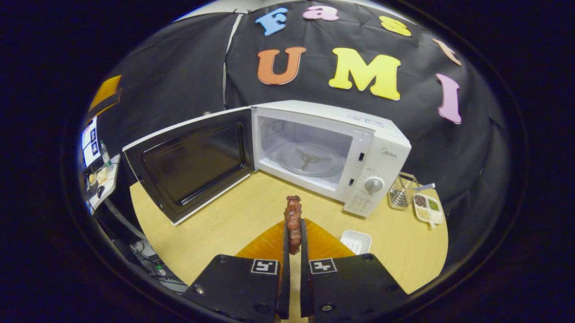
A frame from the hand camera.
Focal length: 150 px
i need the depth for the point at <356, 121>
I need it in millimetres.
That's 282 mm.
What's the distance between the point at <214, 75> and the dial near <373, 185> in millimetres?
About 1204 mm.
Depth estimate for the food near <294, 215>, please. I need it in millimetres.
Depth: 137 mm.
